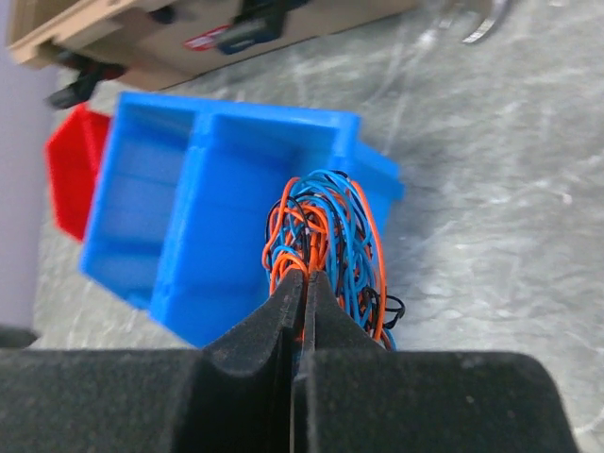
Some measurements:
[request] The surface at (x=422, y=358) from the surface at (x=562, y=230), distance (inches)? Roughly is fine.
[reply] Somewhere around 12 inches.
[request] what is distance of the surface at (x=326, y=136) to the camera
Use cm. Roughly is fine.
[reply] About 32 centimeters from the camera.
